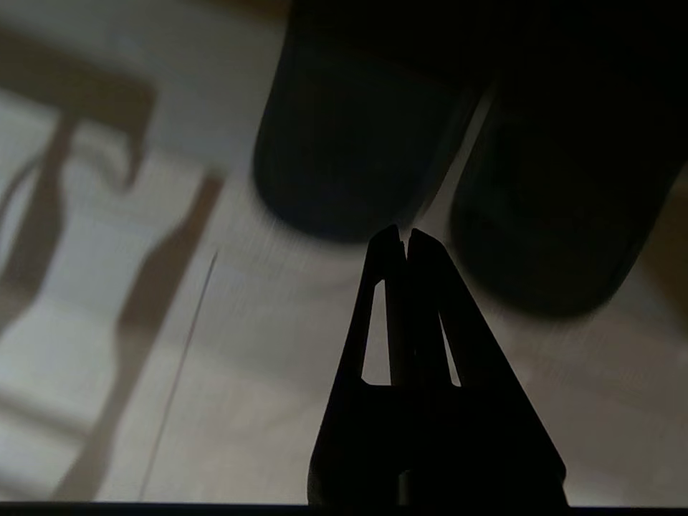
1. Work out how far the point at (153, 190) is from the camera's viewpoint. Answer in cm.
29.6 centimetres
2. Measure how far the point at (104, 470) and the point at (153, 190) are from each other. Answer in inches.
7.7 inches
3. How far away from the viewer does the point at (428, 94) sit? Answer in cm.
18.7 centimetres
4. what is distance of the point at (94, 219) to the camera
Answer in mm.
302 millimetres
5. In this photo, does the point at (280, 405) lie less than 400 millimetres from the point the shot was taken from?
yes
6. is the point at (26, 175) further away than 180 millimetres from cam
yes
